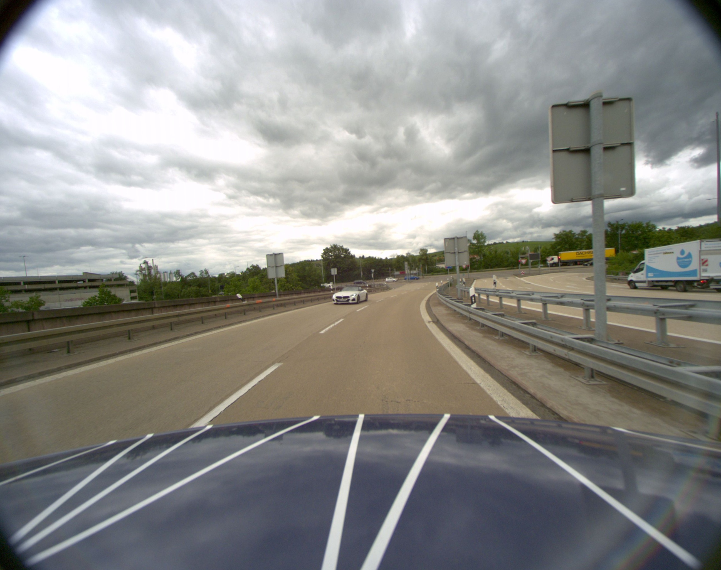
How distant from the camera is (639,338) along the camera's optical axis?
203 inches

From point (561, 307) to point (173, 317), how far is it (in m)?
10.6

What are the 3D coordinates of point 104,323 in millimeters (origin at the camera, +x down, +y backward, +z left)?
(1006, -7233, 7350)

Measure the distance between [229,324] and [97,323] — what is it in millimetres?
3851

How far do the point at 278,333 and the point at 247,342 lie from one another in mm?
1347

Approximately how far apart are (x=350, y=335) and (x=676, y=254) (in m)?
21.5

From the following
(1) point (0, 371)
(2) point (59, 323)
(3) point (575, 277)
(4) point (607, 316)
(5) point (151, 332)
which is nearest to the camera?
(4) point (607, 316)

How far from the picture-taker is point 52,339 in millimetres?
5082

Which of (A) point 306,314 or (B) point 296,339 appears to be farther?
(A) point 306,314

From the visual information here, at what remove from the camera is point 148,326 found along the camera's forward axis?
7.20 meters

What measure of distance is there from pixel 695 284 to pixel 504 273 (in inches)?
2000

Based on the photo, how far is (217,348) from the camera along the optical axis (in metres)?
6.82

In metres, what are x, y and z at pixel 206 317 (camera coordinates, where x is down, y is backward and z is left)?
(1.09, -9.32, 5.73)

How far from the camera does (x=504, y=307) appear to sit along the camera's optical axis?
35.5ft

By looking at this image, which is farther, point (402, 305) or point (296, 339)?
point (402, 305)

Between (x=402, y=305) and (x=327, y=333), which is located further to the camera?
(x=402, y=305)

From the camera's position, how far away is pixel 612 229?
70833 mm

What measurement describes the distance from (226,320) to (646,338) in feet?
42.2

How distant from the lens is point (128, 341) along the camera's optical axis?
6.91 m

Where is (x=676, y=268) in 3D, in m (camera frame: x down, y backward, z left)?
(-1.16, -15.66, -19.45)

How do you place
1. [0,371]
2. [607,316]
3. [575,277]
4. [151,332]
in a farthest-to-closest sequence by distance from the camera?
[575,277], [151,332], [0,371], [607,316]

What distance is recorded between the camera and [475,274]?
6933 cm

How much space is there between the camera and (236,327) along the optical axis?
32.9ft
